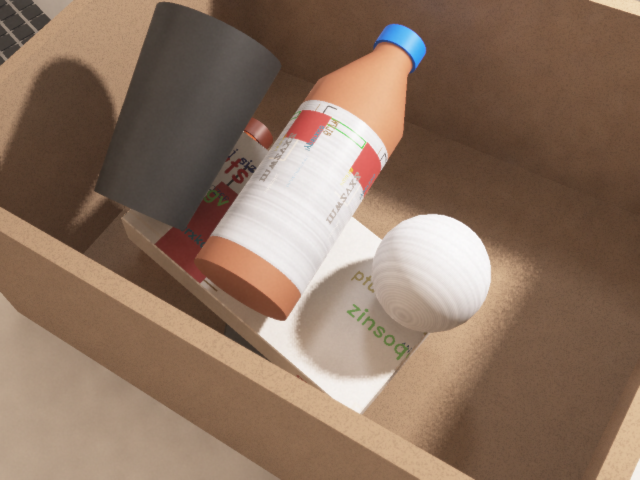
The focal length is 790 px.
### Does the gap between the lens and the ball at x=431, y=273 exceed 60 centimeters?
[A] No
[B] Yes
[A]

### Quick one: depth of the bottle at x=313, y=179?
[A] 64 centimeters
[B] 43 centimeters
[B]

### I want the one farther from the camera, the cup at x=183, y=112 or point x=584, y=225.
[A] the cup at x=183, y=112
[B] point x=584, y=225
[B]

